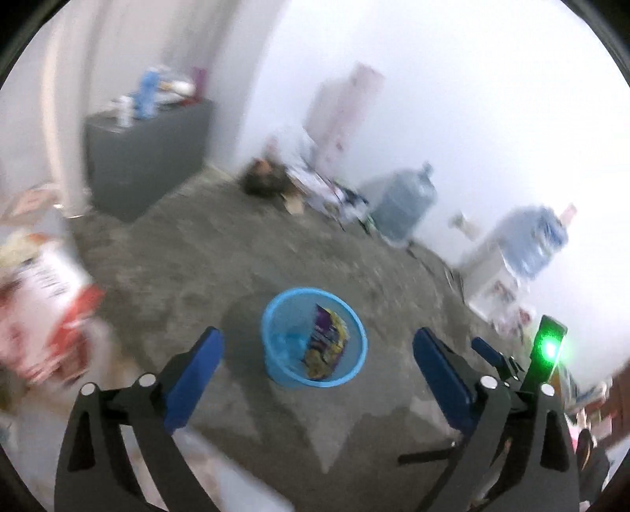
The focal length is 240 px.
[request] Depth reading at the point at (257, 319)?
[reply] 704 millimeters
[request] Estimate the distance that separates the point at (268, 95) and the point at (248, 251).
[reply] 773 millimeters
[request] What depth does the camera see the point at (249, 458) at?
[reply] 427 millimeters
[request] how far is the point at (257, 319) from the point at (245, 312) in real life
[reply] 41 millimeters
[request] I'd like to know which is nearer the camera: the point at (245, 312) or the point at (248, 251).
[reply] the point at (245, 312)
